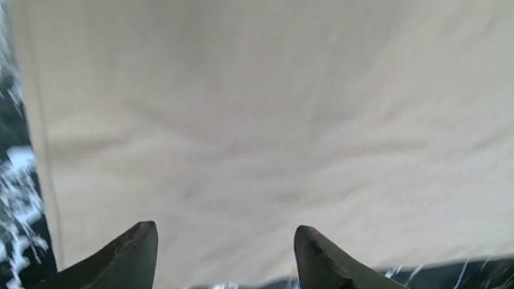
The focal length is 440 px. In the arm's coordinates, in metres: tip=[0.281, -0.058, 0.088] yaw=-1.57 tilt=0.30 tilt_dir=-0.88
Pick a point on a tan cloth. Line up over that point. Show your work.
Tan cloth: at (245, 73)
Going straight down, the gripper lands at: (189, 117)
Error right in the picture ≈ 0.027 m
Error up in the picture ≈ 0.021 m
Picture right, in the arm's axes = (cos(yaw), sin(yaw)) = (cos(-1.57), sin(-1.57)) = (0.001, -1.000)
Picture up, in the arm's axes = (-sin(yaw), cos(yaw)) = (1.000, 0.001)
Move = error right × picture right + error up × picture up = 0.027 × (0.001, -1.000) + 0.021 × (1.000, 0.001) = (0.021, -0.027) m
New position = tip + move = (0.281, -0.058) + (0.021, -0.027) = (0.302, -0.085) m
Distance to move = √(0.021² + (-0.027)²) = 0.034 m
Lined up before moving (within 0.02 m)? 0.034 ≥ 0.02, so no
